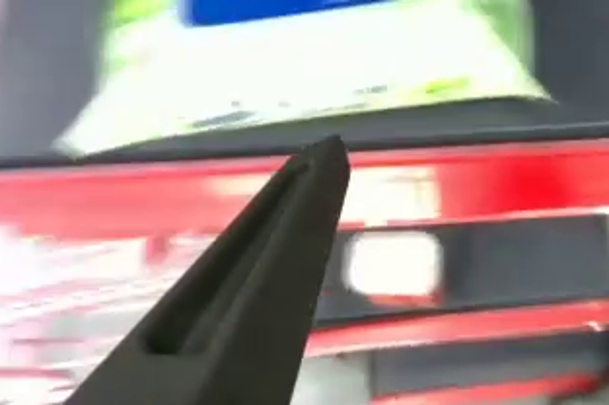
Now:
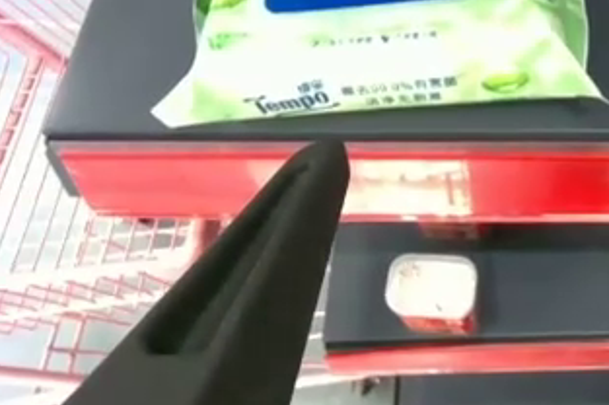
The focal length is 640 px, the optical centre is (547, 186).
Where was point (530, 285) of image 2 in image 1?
[494, 253]
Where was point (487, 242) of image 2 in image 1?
hidden
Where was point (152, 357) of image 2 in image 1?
on the gripper
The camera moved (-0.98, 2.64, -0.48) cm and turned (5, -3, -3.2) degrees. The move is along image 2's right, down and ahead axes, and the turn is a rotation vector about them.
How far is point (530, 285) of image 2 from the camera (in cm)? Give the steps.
In image 1: (494, 253)
Lens distortion: small
With the camera's turn undone = (494, 253) rotated by (-5, 3, 3.2) degrees = (522, 308)
Disparity in y = 308 - 285 = 23 px
Pixels from centre = 308 - 186 = 122 px
Depth = (focal length × move down - pixels from centre × move ahead) / disparity = (640 × 2.64 - 122 × (-0.48)) / 23 = (1689.6 - (-58.56)) / 23 = 1748.16 / 23 = 76.0 cm
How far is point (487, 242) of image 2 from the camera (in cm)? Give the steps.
In image 1: hidden, so can't triangulate
Depth by eye ≈ 76.9 cm
